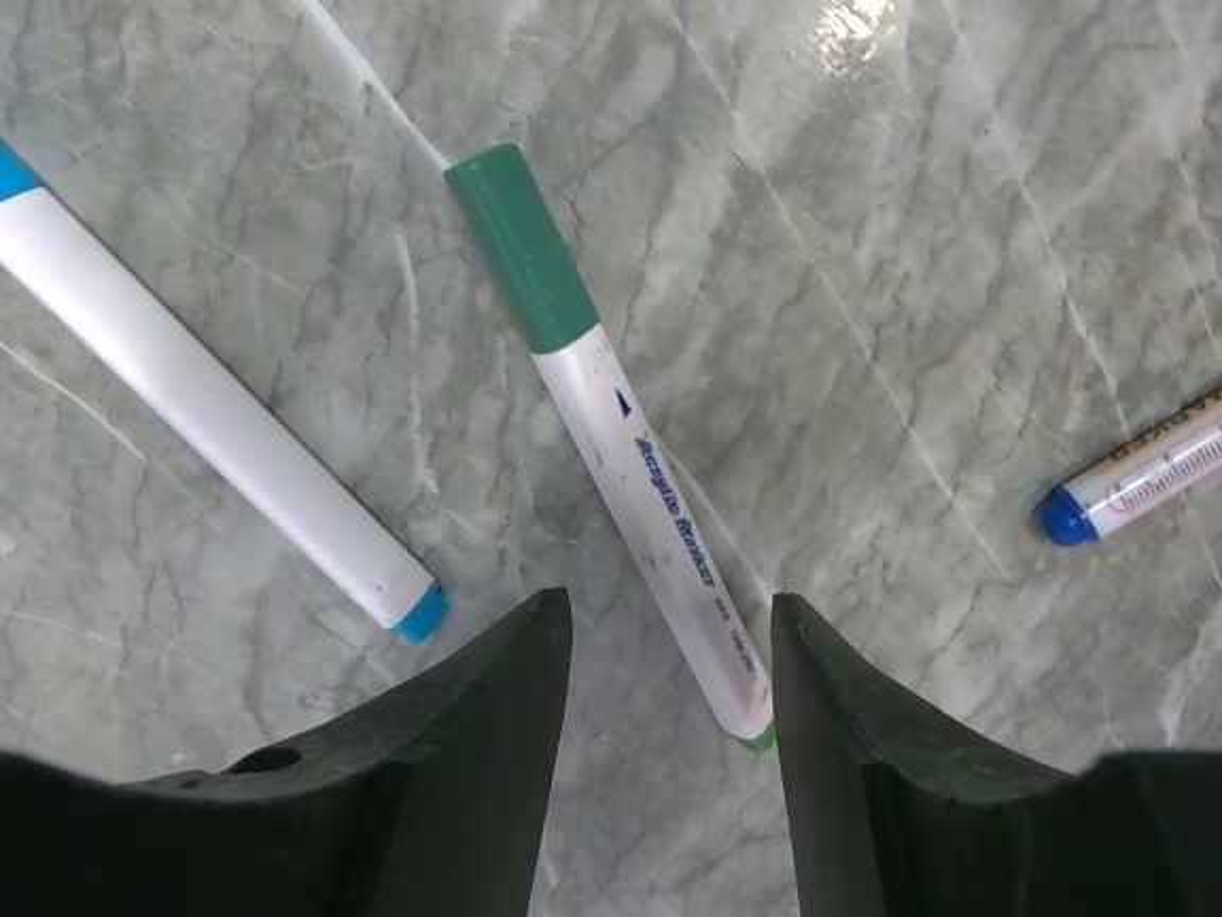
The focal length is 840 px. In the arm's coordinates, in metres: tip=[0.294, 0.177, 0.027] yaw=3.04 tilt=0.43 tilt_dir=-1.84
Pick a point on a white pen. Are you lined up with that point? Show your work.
White pen: pixel (54, 255)
Going straight down, the gripper lands at: (664, 593)
Gap right in the image ≈ -0.091 m
Gap up in the image ≈ 0.062 m
Image right, in the arm's axes = (cos(yaw), sin(yaw)) = (cos(3.04), sin(3.04)) = (-0.995, 0.101)
Image up, in the arm's axes = (-sin(yaw), cos(yaw)) = (-0.101, -0.995)
Move = gap right * image right + gap up * image up = -0.091 * (-0.995, 0.101) + 0.062 * (-0.101, -0.995) = (0.084, -0.071) m
New position = tip + move = (0.294, 0.177) + (0.084, -0.071) = (0.378, 0.106) m
Length of the move = sqrt(0.084^2 + (-0.071)^2) = 0.110 m
Lined up (within 0.02 m)? 0.110 >= 0.02, so no
